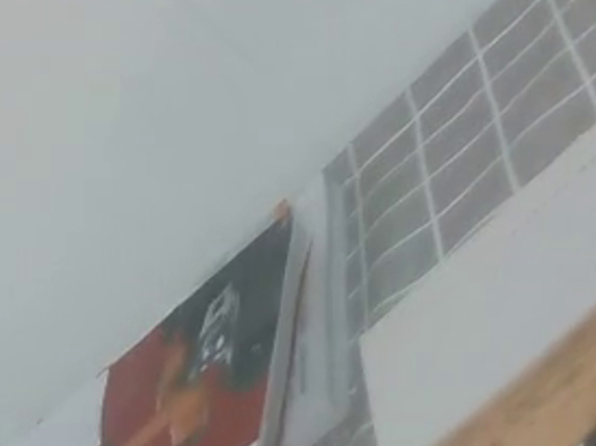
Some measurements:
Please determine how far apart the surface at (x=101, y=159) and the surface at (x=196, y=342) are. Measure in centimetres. Around 17 centimetres.
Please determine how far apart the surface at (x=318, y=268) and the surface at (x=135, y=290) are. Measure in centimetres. Around 23 centimetres.
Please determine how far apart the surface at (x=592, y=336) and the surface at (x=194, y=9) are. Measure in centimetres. Around 40 centimetres.
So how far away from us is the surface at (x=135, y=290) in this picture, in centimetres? Around 89 centimetres.
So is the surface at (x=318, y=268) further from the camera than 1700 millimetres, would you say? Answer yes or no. No.
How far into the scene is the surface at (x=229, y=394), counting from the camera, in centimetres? Around 64 centimetres.
